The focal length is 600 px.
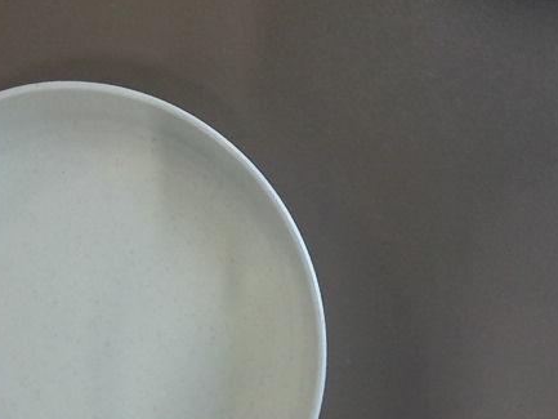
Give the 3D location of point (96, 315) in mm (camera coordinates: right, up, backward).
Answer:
(-79, -46, -262)

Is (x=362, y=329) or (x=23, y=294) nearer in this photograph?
(x=362, y=329)

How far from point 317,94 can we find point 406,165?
46mm

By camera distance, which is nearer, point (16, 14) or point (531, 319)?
point (531, 319)

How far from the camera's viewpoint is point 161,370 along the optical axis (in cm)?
25.8

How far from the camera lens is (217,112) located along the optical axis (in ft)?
0.817

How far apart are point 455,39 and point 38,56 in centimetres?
17.6

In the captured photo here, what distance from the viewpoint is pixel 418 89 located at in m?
0.234

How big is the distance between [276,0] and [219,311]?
0.131 m

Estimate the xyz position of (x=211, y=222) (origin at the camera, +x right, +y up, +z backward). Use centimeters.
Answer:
(-2.8, -0.5, -25.1)

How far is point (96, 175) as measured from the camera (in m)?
0.259

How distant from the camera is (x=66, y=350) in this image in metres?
0.265

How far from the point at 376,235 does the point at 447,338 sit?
5.0 cm

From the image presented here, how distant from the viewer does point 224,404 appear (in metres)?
0.253

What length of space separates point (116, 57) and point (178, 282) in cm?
10.0

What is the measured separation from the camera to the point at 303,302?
0.228 metres

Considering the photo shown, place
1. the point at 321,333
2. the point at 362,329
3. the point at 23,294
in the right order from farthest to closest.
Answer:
the point at 23,294 → the point at 362,329 → the point at 321,333

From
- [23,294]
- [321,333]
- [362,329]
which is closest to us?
[321,333]

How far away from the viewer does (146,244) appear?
0.841ft

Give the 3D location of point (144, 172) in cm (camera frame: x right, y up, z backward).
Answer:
(-5.7, 1.6, -25.5)

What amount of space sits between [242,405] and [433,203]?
0.377ft

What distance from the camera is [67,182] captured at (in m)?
0.262

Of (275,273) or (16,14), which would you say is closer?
(275,273)
